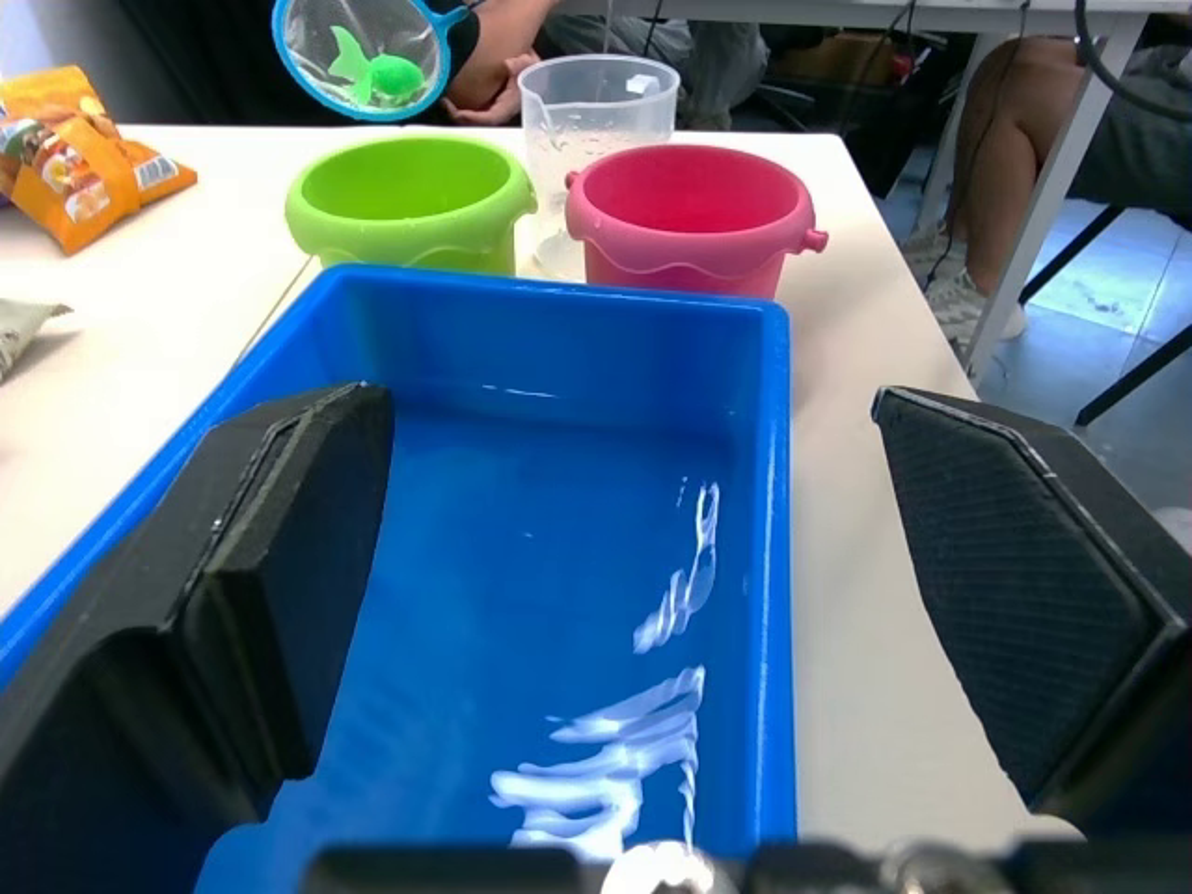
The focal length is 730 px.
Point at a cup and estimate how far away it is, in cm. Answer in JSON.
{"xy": [392, 200], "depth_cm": 41.0}
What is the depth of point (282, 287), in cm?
46.3
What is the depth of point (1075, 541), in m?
0.062
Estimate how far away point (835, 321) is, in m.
0.424
